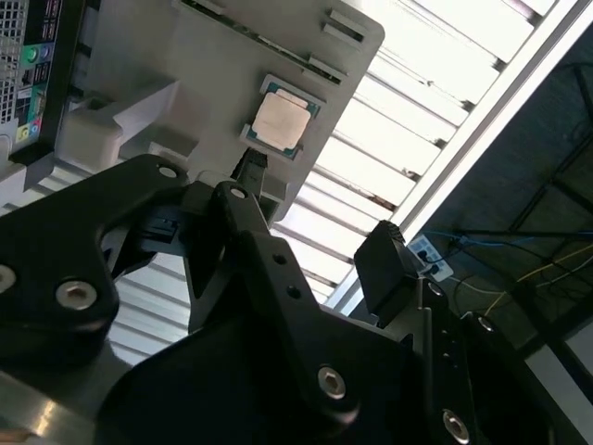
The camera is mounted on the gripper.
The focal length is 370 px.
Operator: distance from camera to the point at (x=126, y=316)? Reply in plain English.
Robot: The point at (x=126, y=316) lies at roughly 0.475 m from the camera.
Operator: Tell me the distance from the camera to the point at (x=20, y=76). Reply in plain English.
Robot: Looking through the camera, the point at (x=20, y=76) is about 0.277 m away.
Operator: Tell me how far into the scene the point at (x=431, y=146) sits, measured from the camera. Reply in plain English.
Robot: The point at (x=431, y=146) appears at a camera distance of 0.351 m.
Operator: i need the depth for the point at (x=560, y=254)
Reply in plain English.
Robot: In this image, the depth of the point at (x=560, y=254) is roughly 1.350 m.
